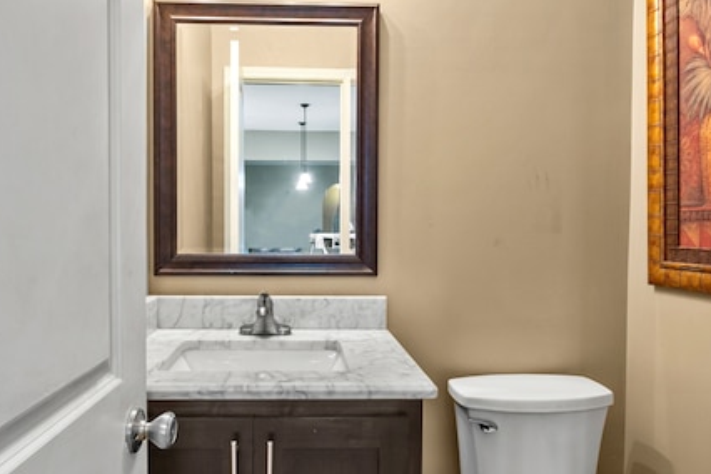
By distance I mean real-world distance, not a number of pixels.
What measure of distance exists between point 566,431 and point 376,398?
2.23ft

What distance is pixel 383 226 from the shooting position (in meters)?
1.69

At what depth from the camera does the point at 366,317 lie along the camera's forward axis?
1666 millimetres

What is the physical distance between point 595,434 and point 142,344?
1319 millimetres

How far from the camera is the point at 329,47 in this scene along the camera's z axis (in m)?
1.63

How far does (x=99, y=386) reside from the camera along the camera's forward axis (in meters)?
0.64

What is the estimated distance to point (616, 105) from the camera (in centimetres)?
176

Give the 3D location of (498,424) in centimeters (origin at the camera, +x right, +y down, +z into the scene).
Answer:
(39, 52, 151)

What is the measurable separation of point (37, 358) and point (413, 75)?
56.5 inches

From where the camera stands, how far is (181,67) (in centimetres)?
159

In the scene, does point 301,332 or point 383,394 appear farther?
point 301,332

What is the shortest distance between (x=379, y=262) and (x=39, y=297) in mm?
1277

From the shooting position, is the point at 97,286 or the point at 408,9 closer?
the point at 97,286

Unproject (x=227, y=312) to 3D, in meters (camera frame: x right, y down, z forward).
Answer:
(-0.40, 0.24, 1.62)

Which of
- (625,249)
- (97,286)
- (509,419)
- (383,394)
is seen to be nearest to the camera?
(97,286)

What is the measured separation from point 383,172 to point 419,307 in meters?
0.45

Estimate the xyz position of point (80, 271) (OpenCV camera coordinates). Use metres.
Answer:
(-0.32, 0.04, 0.58)

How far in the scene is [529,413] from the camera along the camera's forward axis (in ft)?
4.90

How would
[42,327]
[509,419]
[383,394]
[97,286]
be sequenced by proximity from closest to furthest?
1. [42,327]
2. [97,286]
3. [383,394]
4. [509,419]

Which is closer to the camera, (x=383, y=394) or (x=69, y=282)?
(x=69, y=282)

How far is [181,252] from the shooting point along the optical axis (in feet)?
5.34

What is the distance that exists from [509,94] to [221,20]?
0.95 metres

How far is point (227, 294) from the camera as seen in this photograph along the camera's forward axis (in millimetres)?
1651
